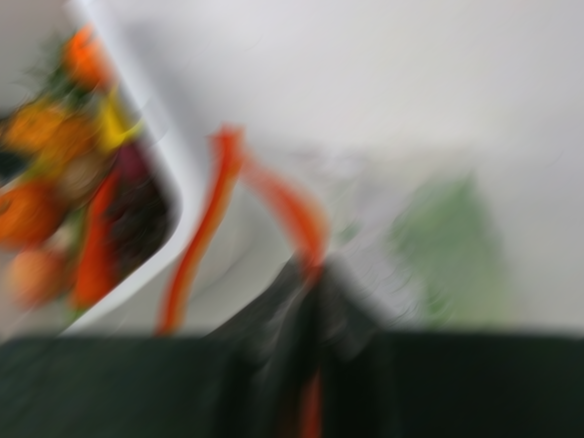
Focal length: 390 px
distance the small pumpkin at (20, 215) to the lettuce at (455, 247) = 46.5 centimetres
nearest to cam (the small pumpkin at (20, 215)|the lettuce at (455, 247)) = The lettuce
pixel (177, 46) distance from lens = 52.0 centimetres
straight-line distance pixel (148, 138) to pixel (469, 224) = 27.3 centimetres
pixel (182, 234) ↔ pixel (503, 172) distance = 27.7 centimetres
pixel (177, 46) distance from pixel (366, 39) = 25.3 centimetres
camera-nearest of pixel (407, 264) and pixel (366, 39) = Pixel (407, 264)
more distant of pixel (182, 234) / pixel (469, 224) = Pixel (469, 224)
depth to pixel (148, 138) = 31.3 centimetres
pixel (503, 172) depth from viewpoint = 34.0 centimetres
